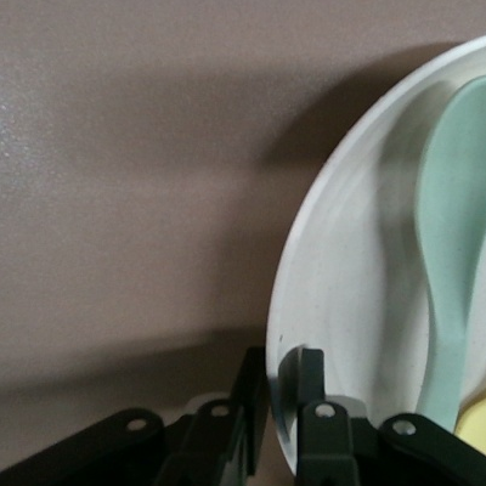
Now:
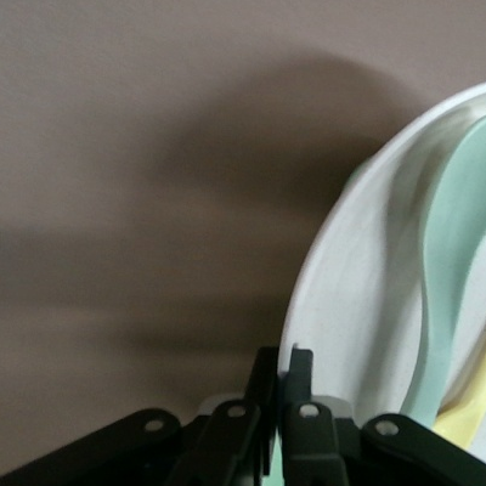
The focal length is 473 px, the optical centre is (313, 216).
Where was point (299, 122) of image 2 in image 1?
out of view
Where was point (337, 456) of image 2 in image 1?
on the gripper
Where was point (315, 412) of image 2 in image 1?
on the gripper
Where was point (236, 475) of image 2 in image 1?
on the gripper
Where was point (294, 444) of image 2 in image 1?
on the gripper
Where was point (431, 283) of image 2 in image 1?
moved
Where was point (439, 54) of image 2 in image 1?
out of view
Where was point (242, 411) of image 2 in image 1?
on the gripper
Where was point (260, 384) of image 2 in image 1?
on the gripper
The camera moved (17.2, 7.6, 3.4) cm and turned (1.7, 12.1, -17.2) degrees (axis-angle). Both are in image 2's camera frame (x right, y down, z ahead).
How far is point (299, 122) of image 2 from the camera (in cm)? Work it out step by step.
Same point in image 1: out of view, so can't triangulate
Depth ≈ 22.4 cm
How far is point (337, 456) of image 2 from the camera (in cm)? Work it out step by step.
Same point in image 1: it moves with the camera, so can't triangulate
Depth ≈ 9.7 cm
